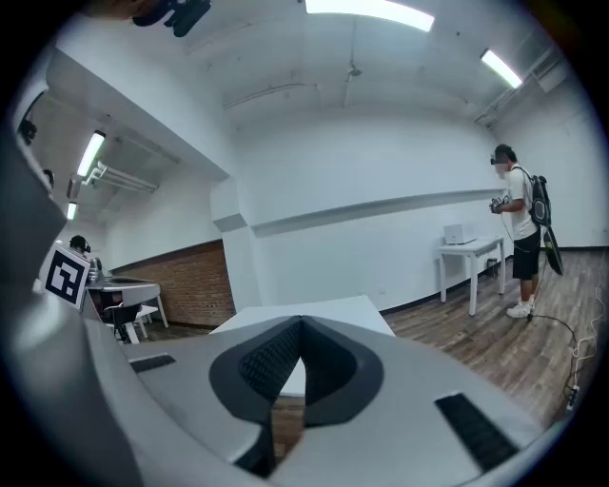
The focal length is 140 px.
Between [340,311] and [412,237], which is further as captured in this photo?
[412,237]

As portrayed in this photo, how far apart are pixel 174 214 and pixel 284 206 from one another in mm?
1688

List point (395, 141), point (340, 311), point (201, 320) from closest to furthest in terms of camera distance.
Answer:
point (340, 311) → point (395, 141) → point (201, 320)

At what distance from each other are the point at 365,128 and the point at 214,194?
1962 mm

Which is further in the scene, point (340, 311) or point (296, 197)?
point (296, 197)

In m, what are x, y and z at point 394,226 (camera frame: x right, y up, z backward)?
(1.040, 0.172, -1.525)

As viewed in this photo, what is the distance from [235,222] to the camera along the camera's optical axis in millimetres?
1463

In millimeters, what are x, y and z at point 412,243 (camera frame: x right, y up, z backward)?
(1291, -30, -1505)

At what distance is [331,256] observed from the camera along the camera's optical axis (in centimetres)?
158.1

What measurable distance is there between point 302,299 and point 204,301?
136.9 cm

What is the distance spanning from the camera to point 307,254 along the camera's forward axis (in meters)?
1.603

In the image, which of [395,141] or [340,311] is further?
[395,141]

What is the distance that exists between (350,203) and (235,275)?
150.6cm

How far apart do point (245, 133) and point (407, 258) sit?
2.603m

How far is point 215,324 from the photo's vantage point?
5.350 ft

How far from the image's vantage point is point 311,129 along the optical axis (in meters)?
1.486

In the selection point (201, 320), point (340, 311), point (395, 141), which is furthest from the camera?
point (201, 320)

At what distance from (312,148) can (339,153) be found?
31.1 centimetres

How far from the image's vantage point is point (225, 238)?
153.4cm

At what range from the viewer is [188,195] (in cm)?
163.0

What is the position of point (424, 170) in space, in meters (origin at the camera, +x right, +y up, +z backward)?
(1.488, 0.885, -1.380)

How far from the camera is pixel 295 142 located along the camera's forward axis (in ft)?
4.931

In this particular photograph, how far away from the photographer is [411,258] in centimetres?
150.5
